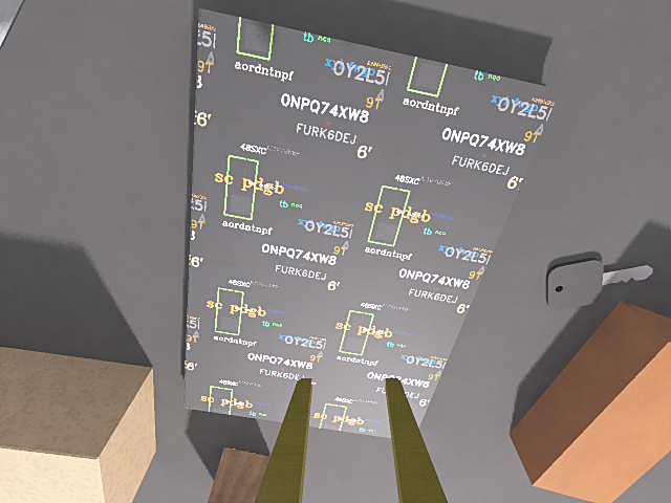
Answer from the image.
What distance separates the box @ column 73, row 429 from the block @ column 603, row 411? 27.2 centimeters or so.
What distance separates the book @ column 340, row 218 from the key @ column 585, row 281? 13.7 centimeters or so.
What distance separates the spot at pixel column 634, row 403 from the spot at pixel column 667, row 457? 12.2 centimeters or so.
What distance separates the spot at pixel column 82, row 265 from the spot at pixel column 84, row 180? 4.9 centimeters or so.
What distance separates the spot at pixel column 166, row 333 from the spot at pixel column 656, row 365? 25.9 centimeters or so.
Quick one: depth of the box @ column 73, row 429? Roughly 19.8 centimeters from the viewpoint.
